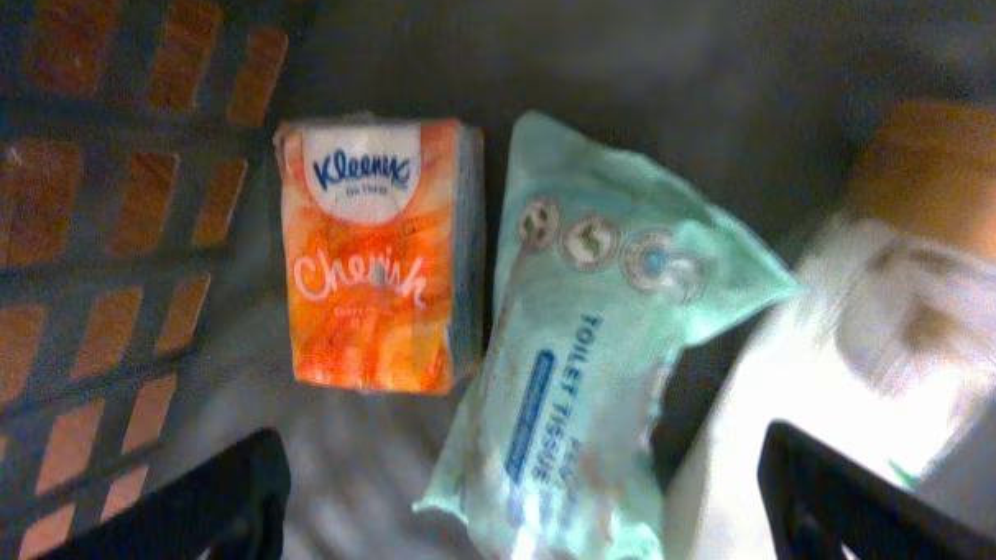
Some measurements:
Is the packet at (382, 179) to the gripper's left or to its right?
[A] right [B] left
Answer:
B
Up-down offset from the TCP line to the packet at (382, 179), per the wrist camera?
[A] 30 mm down [B] 30 mm up
Answer:
B
Depth to the packet at (382, 179), please.
[A] 98 mm [B] 143 mm [C] 68 mm [D] 207 mm
Answer:
B
